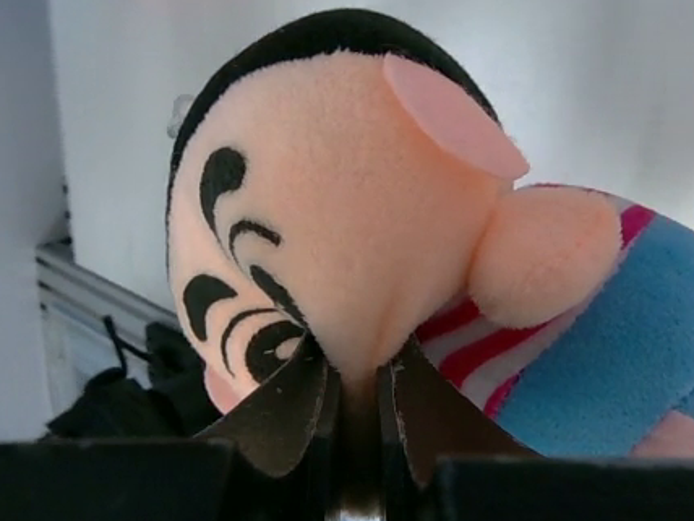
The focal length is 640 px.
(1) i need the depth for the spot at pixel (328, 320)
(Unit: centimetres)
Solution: 10.8 cm
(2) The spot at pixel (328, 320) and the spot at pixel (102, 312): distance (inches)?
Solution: 24.5 in
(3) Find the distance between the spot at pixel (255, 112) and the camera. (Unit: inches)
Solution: 4.5 in
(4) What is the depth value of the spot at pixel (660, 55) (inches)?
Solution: 11.4 in
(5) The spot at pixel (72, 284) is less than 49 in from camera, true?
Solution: yes
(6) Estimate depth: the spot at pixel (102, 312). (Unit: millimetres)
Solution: 676 mm
